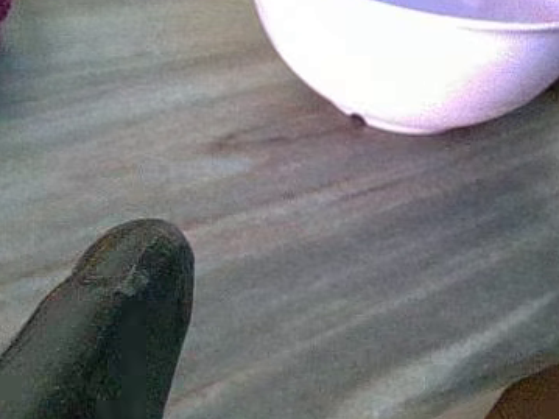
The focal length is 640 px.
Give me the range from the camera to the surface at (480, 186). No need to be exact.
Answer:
Roughly 23 centimeters.
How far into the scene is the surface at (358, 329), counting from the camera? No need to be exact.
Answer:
Roughly 17 centimeters.
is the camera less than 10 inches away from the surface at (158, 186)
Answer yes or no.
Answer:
Yes.
